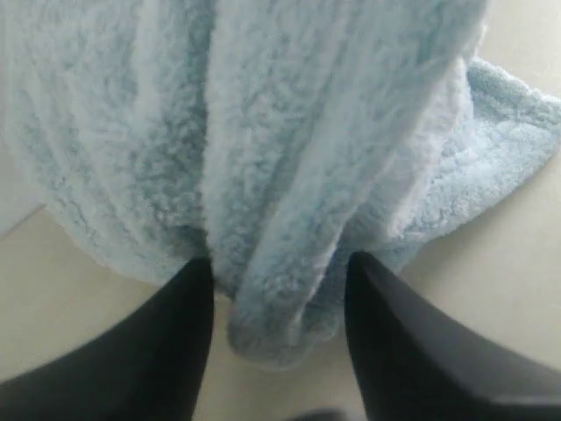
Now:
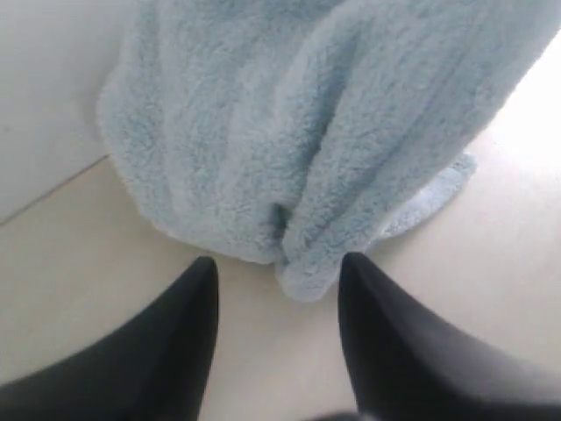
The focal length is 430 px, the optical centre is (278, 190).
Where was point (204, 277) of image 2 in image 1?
on the gripper
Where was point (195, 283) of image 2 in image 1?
on the gripper
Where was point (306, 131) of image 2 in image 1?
[190, 111]
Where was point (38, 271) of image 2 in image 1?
out of view
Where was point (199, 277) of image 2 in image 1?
on the gripper
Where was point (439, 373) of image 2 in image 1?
on the gripper
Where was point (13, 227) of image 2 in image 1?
out of view
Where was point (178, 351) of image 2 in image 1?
on the gripper
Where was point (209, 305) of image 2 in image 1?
on the gripper
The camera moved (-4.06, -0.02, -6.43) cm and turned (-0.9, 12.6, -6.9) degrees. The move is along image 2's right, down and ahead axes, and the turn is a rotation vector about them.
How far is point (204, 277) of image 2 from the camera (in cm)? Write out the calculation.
Same point in image 1: it moves with the camera, so can't triangulate
Estimated depth ~ 9.9 cm
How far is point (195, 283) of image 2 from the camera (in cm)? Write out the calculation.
Same point in image 1: it moves with the camera, so can't triangulate
Estimated depth ~ 9.6 cm
